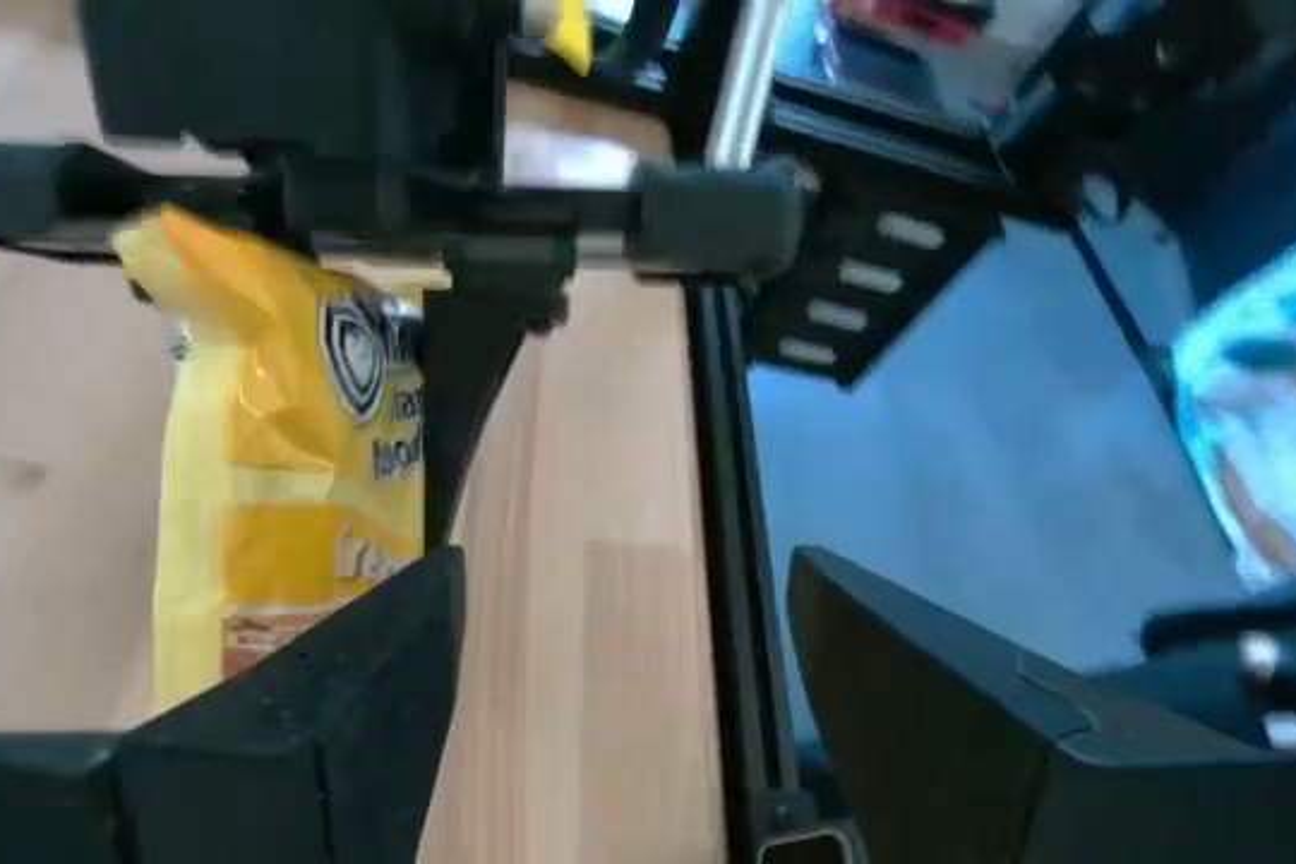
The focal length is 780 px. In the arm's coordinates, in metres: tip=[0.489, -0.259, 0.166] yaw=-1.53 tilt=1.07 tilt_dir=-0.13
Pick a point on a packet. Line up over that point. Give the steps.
Packet: pixel (270, 483)
Spot straight below the gripper: (421, 840)
Error right in the image ≈ -0.052 m
Error up in the image ≈ 0.017 m
Image right, in the arm's axes = (cos(yaw), sin(yaw)) = (cos(-1.53), sin(-1.53)) = (0.041, -0.999)
Image up, in the arm's axes = (-sin(yaw), cos(yaw)) = (0.999, 0.041)
Move = error right × image right + error up × image up = -0.052 × (0.041, -0.999) + 0.017 × (0.999, 0.041) = (0.015, 0.053) m
Goal = tip + move = (0.489, -0.259) + (0.015, 0.053) = (0.504, -0.206) m
Length of the move = √(0.015² + 0.053²) = 0.055 m
Lined up before the move (within 0.02 m)? 0.055 ≥ 0.02, so no
